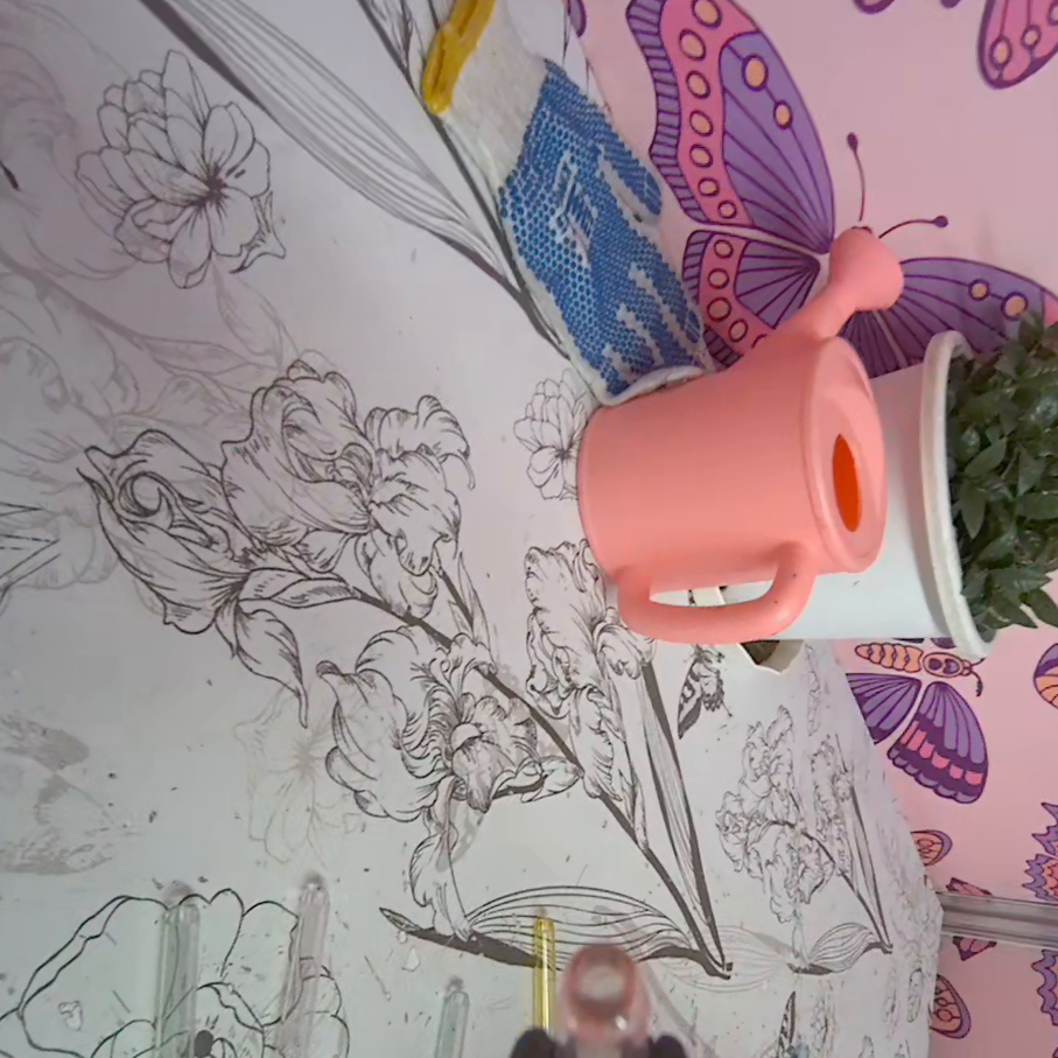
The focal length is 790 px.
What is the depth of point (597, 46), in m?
0.43
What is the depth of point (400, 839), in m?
0.28
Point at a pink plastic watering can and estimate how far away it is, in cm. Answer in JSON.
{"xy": [729, 469], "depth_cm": 33.3}
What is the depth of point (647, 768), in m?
0.41
